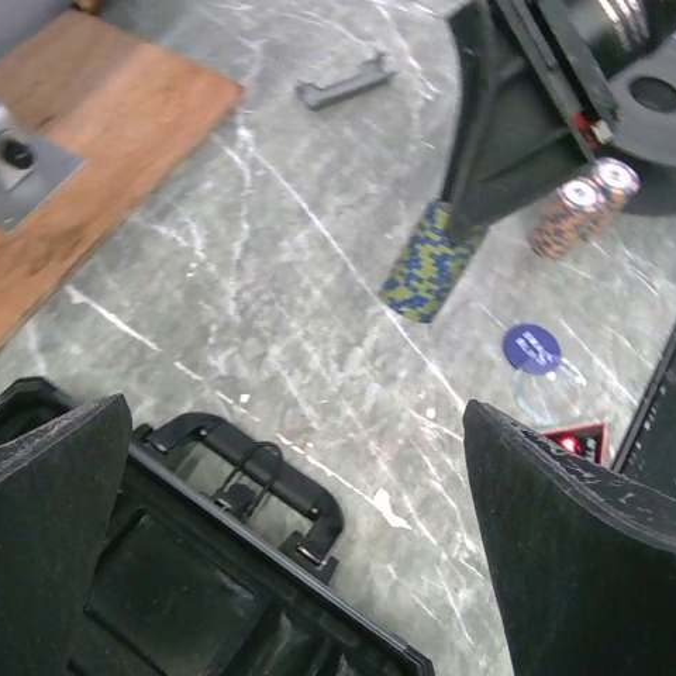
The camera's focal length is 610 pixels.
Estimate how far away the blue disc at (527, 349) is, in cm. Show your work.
Actual size ≈ 4.8 cm
Edge pixels: (503, 349), (559, 349)
Size in pixels = 559 - 503 = 56 px
Depth = focal length * actual size / size in pixels = 610 * 4.8 / 56 = 52.3 cm
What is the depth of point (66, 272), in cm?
49.2
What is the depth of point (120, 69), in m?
0.608
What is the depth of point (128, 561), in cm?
38.9
